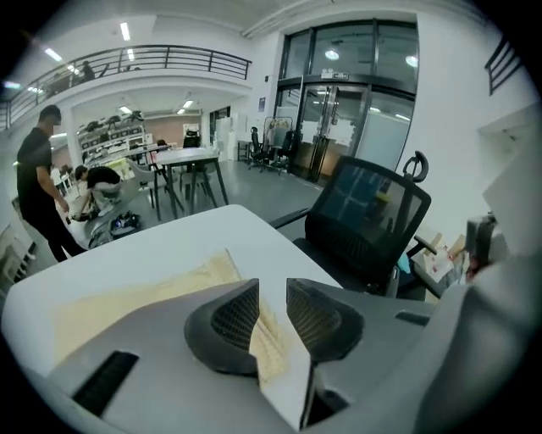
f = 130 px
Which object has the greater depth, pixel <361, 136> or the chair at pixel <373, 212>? pixel <361, 136>
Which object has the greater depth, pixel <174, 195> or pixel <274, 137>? pixel <274, 137>
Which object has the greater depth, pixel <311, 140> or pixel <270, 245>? pixel <311, 140>
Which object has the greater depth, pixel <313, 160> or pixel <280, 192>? pixel <313, 160>
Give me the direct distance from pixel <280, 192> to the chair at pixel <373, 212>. 2.11 meters
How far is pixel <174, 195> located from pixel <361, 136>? 3.53 meters
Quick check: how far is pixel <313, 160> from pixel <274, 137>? 1.35 meters
